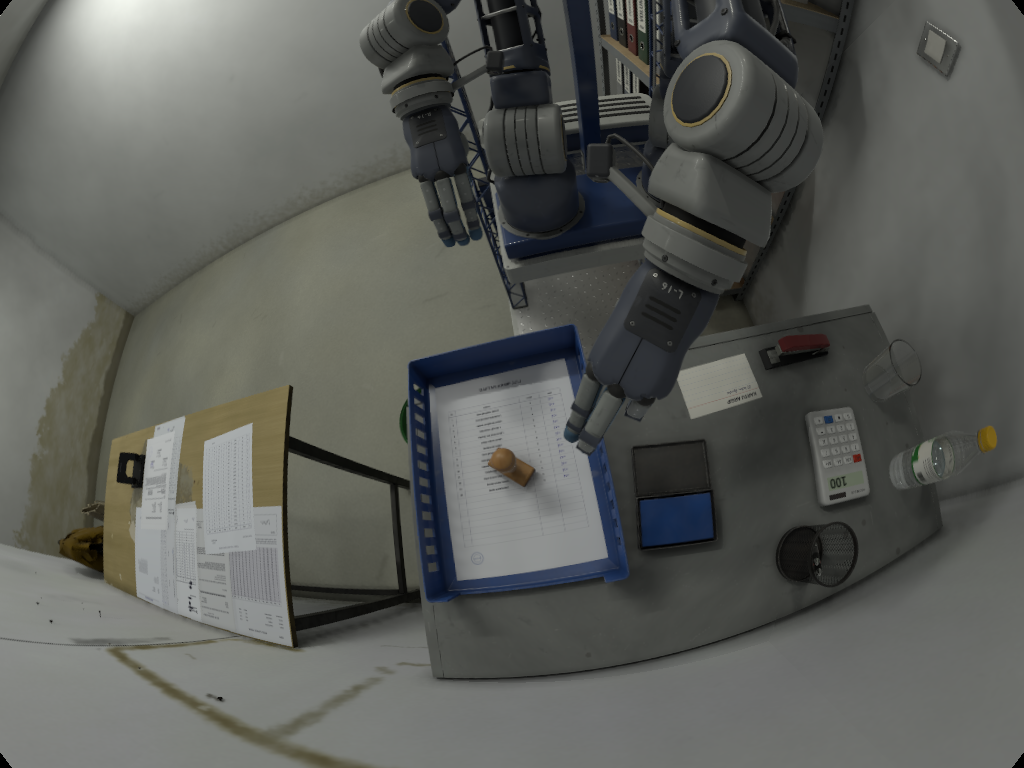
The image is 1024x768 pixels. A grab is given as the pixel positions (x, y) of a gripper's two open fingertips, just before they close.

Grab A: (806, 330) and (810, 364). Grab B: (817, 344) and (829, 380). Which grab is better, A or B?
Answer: A

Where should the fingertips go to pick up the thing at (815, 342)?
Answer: [[792, 331], [805, 365]]

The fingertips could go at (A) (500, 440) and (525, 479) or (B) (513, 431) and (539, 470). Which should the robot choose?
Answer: A

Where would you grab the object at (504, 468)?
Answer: [[494, 478], [519, 448]]

